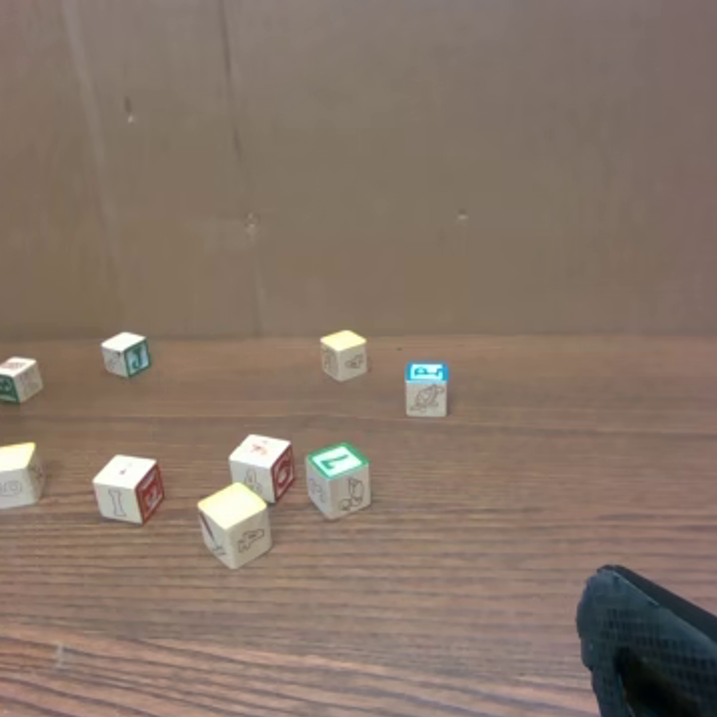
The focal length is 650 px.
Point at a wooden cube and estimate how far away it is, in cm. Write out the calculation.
Pixel: (233, 509)
Opposite edges: (218, 493), (254, 558)
Apparent span = sqrt((254 - 218)^2 + (558 - 493)^2) = 74 px
True span: about 4.1 cm
Distance = focal length * true span / apparent span = 650 * 4.1 / 74 = 36.0 cm
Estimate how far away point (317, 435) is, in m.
0.48
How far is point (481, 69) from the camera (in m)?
0.52
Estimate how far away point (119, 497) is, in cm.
40.3
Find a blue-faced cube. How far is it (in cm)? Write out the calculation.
Pixel: (425, 373)
Opposite edges: (426, 363), (426, 415)
Apparent span = 415 - 363 = 52 px
True span: about 3.9 cm
Distance = focal length * true span / apparent span = 650 * 3.9 / 52 = 48.8 cm
